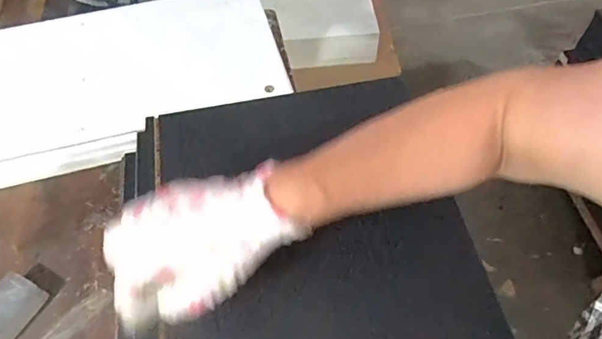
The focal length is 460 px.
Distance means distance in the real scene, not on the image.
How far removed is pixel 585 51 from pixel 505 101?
1.101 m

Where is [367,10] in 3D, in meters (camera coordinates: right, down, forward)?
(0.254, -0.608, 1.782)

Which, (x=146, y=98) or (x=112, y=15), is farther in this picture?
(x=112, y=15)

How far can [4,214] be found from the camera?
59.7 centimetres

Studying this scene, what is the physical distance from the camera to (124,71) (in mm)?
683

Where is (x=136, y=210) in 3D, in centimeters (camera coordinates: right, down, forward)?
(-12.4, 3.1, 34.5)

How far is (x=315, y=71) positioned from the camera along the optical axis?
164.4cm

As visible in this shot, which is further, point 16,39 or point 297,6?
point 297,6

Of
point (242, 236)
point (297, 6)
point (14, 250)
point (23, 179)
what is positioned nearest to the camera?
point (242, 236)

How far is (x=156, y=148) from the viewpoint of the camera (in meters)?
0.475

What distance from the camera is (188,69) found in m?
0.685

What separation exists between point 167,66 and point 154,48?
0.036 m

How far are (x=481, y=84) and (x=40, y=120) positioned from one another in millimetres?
591

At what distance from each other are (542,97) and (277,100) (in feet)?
0.852

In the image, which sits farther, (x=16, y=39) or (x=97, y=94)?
(x=16, y=39)

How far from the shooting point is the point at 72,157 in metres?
0.636

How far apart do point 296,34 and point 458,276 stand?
1535 millimetres

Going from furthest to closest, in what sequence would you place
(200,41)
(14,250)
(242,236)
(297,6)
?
(297,6), (200,41), (14,250), (242,236)

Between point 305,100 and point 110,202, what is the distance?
1.001 feet

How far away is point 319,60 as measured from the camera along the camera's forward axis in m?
1.629

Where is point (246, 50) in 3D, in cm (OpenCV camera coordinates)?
(-8.2, -17.8, 69.1)

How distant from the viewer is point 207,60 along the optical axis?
690 millimetres

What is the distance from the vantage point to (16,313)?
0.507 meters
